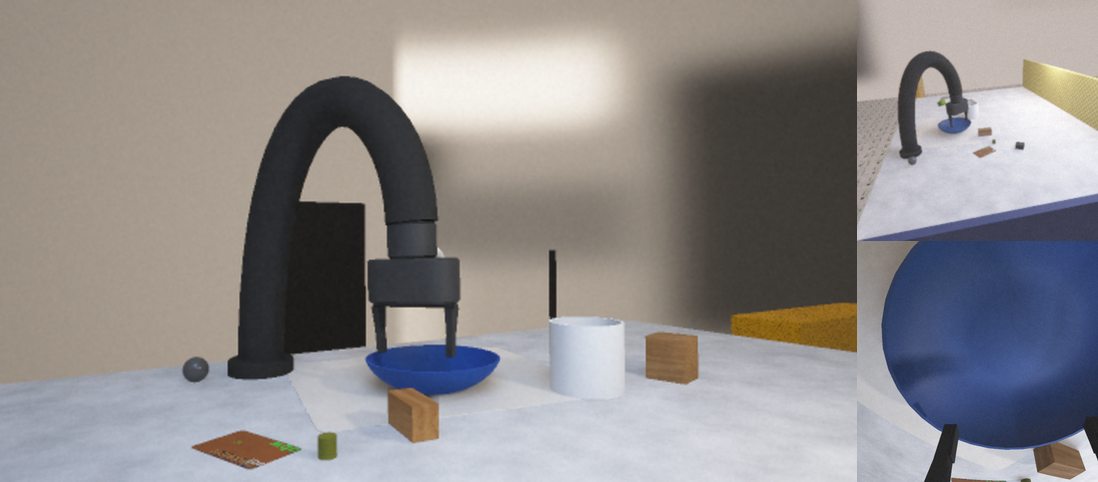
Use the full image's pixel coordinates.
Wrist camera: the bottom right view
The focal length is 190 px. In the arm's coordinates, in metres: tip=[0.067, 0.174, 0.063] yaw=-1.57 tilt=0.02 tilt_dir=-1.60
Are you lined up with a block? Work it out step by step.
Block: at (1059, 461)
Going straight down, the gripper lands at: (1016, 385)
Error right in the image ≈ 0.046 m
Error up in the image ≈ -0.087 m
Image right, in the arm's axes = (cos(yaw), sin(yaw)) = (cos(-1.57), sin(-1.57)) = (0.001, -1.000)
Image up, in the arm's axes = (-sin(yaw), cos(yaw)) = (1.000, 0.001)
Move = error right * image right + error up * image up = 0.046 * (0.001, -1.000) + (-0.087) * (1.000, 0.001) = (-0.087, -0.046) m
Goal = tip + move = (0.067, 0.174) + (-0.087, -0.046) = (-0.020, 0.128) m
Distance to move = sqrt((-0.087)^2 + (-0.046)^2) = 0.098 m
Lined up (within 0.02 m)? 0.098 >= 0.02, so no
